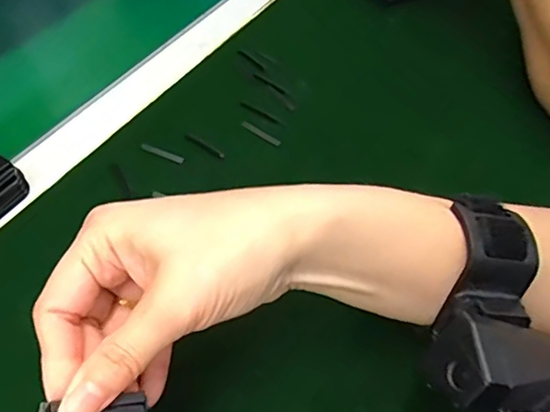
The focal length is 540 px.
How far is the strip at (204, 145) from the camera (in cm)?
39.3
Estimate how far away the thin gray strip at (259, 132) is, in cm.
39.9
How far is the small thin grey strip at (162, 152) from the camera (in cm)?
38.8
